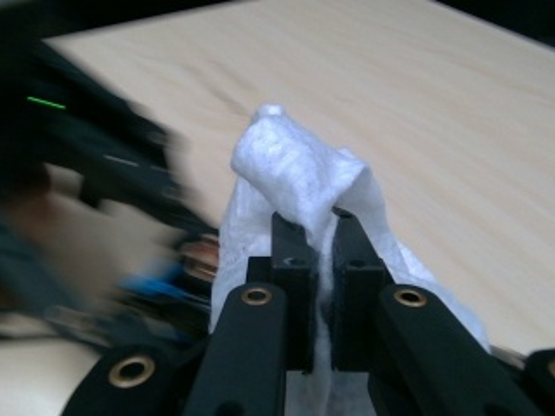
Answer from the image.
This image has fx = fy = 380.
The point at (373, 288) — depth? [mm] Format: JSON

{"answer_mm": 73}

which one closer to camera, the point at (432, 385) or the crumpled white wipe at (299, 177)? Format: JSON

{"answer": "point at (432, 385)"}

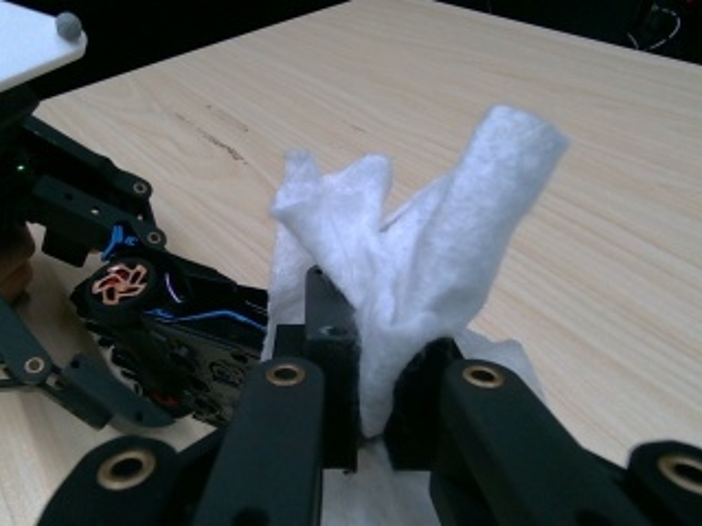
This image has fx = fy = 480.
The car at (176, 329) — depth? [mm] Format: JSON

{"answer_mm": 127}

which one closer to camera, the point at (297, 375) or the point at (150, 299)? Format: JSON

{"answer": "point at (297, 375)"}

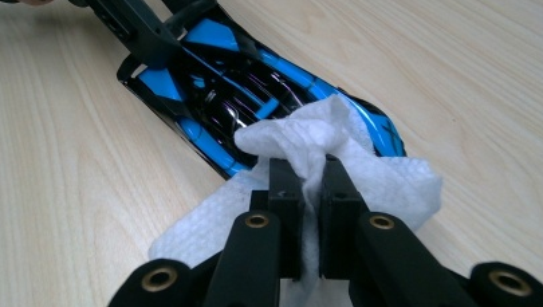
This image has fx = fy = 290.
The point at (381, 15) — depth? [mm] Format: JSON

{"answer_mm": 220}

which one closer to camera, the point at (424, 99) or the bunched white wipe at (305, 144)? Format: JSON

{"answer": "bunched white wipe at (305, 144)"}

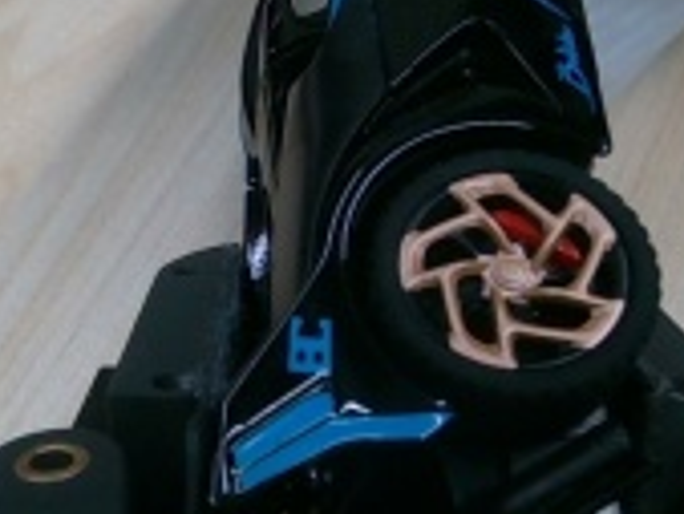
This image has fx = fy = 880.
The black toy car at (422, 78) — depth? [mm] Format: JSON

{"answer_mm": 82}

